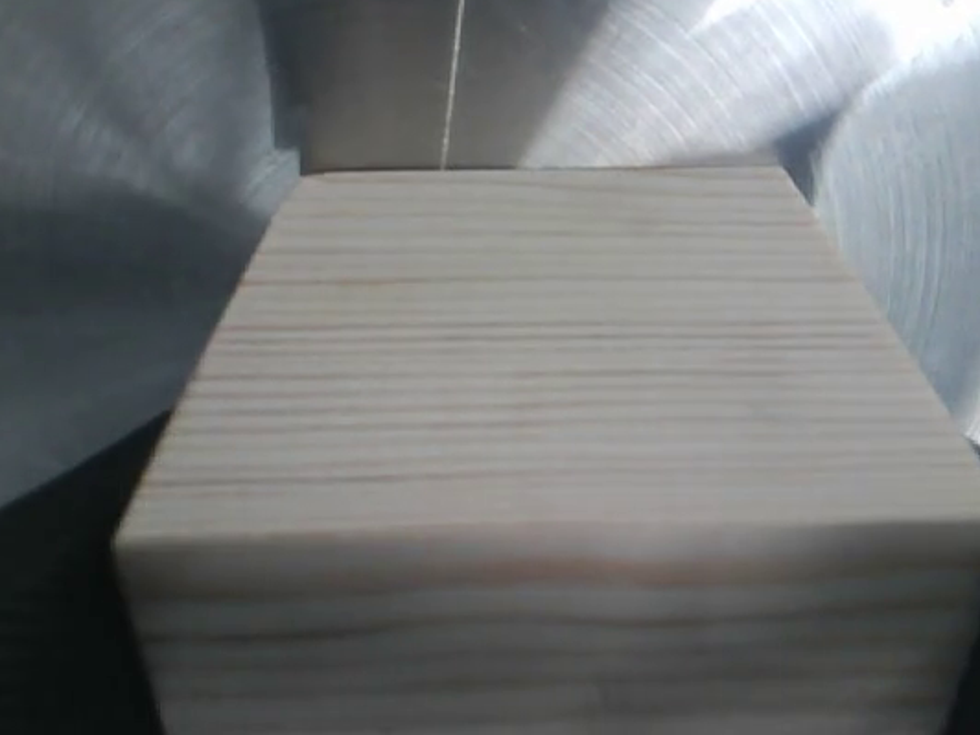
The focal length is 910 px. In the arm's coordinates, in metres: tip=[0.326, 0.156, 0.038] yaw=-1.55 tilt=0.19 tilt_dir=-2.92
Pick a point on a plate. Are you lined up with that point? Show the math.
Plate: at (124, 128)
Where the gripper would land: (541, 323)
Error right in the image ~ -0.063 m
Error up in the image ~ 0.034 m
Image right, in the arm's axes = (cos(yaw), sin(yaw)) = (cos(-1.55), sin(-1.55)) = (0.021, -1.000)
Image up, in the arm's axes = (-sin(yaw), cos(yaw)) = (1.000, 0.021)
Move = error right * image right + error up * image up = -0.063 * (0.021, -1.000) + 0.034 * (1.000, 0.021) = (0.033, 0.064) m
Goal = tip + move = (0.326, 0.156) + (0.033, 0.064) = (0.359, 0.220) m
Length of the move = sqrt(0.033**2 + 0.064**2) = 0.072 m
Lined up (within 0.02 m)? 0.072 >= 0.02, so no
